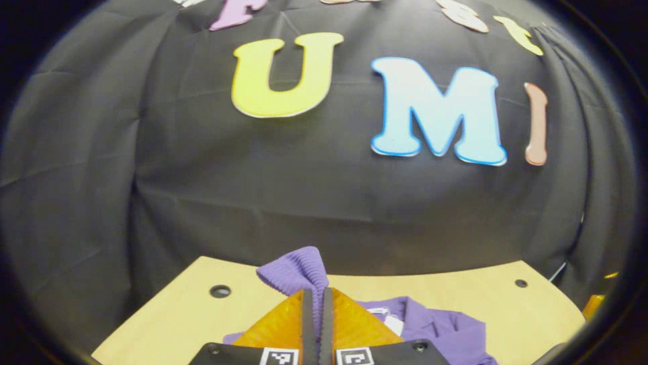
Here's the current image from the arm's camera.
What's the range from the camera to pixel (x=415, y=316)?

About 341 millimetres

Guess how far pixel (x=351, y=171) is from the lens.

About 504 millimetres

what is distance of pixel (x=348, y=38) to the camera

About 423 millimetres

